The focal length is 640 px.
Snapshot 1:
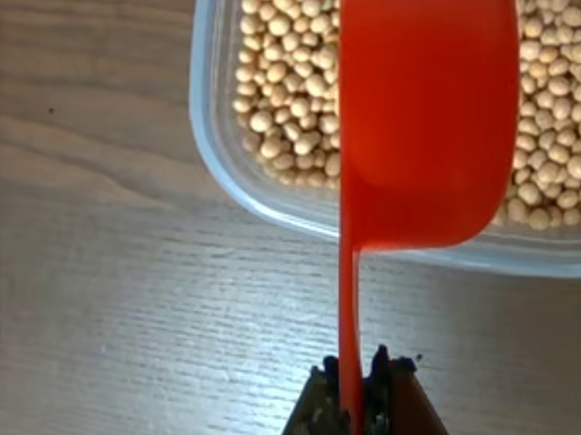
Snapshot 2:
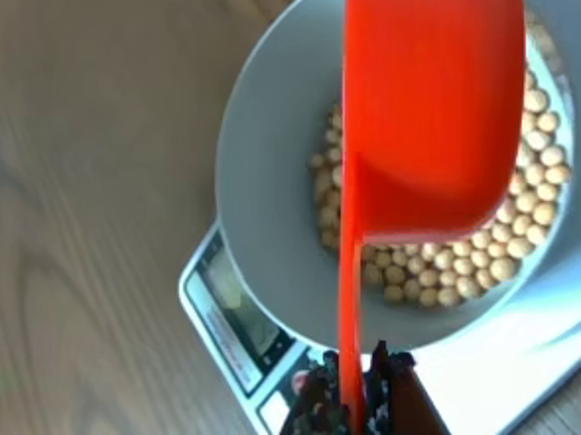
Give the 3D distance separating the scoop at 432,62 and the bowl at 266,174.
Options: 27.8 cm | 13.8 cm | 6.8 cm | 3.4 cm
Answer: 13.8 cm
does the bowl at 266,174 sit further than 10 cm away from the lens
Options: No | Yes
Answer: Yes
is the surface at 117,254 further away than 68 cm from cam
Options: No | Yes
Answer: No
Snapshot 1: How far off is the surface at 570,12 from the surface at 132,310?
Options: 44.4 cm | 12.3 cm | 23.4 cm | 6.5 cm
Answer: 23.4 cm
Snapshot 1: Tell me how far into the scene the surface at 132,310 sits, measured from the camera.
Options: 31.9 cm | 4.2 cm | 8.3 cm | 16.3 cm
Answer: 31.9 cm
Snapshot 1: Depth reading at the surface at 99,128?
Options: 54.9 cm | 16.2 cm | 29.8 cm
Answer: 29.8 cm
